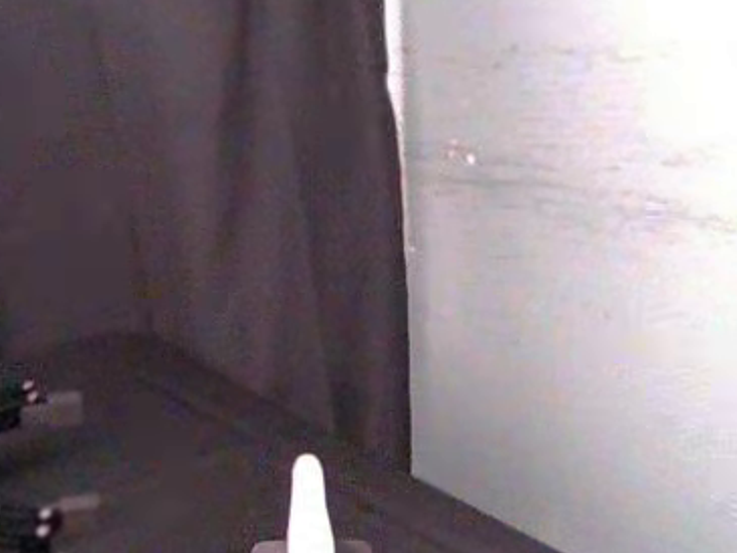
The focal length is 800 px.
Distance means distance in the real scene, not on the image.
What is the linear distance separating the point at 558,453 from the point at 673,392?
0.156m

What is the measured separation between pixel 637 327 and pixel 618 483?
0.166 metres

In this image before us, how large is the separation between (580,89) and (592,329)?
231mm

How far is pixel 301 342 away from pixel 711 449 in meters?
0.447

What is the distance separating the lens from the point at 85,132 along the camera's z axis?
81.5cm

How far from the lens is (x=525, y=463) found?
908 millimetres

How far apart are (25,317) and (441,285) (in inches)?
18.66

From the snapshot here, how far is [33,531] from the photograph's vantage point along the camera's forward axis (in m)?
0.361

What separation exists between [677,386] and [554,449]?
0.537 feet

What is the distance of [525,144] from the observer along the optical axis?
2.688ft

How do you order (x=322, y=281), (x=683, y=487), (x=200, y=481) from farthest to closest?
(x=322, y=281) > (x=683, y=487) > (x=200, y=481)

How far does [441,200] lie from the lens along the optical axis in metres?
0.915

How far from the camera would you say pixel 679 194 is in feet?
2.362

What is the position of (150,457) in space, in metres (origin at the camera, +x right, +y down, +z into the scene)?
(-0.175, 0.146, 0.624)

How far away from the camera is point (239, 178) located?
895 mm

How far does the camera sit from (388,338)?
95.5cm

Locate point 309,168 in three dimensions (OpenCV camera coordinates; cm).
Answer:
(-6.8, -12.4, 90.9)

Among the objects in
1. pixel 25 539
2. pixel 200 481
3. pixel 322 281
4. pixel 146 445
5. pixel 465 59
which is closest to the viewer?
pixel 25 539

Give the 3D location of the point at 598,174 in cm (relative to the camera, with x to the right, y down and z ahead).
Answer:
(21.0, -9.5, 76.9)

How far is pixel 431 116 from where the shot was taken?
0.897m

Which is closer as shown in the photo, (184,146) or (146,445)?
(146,445)

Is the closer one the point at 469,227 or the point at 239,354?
the point at 469,227

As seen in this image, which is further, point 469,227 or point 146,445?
point 469,227
